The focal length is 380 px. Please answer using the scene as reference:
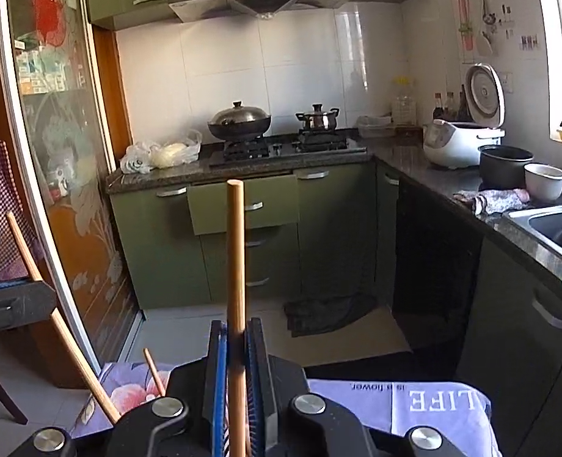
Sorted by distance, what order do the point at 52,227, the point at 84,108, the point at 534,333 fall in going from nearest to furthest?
the point at 534,333 < the point at 52,227 < the point at 84,108

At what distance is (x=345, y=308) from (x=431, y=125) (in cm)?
100.9

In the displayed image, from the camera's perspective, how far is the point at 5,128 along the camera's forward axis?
966 mm

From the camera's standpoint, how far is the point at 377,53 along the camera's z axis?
2073 millimetres

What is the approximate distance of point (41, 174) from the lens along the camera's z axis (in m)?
1.12

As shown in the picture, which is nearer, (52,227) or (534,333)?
(534,333)

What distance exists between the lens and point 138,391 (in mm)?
548

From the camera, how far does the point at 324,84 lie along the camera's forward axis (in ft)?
6.92

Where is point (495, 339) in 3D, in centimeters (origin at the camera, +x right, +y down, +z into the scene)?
(57.6, 28.0, 84.6)

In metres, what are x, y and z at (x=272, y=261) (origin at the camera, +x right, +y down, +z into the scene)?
(-0.040, 0.162, 1.852)

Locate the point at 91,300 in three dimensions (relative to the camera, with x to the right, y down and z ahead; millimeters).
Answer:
(-777, 298, 1400)

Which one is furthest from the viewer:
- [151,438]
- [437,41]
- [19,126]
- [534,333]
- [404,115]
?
[404,115]

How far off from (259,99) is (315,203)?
771mm

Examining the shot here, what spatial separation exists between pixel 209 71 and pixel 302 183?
2.970 feet

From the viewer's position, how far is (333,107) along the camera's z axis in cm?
216.3

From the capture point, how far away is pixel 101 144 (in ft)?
5.55

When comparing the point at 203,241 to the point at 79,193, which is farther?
the point at 203,241

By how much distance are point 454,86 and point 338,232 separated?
3.208 ft

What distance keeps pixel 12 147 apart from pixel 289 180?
3.614 feet

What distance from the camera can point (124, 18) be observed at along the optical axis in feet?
5.25

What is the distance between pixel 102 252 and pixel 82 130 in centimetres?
57.2

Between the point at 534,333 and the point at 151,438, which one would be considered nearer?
the point at 151,438

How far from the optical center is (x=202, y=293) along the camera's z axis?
1906 mm
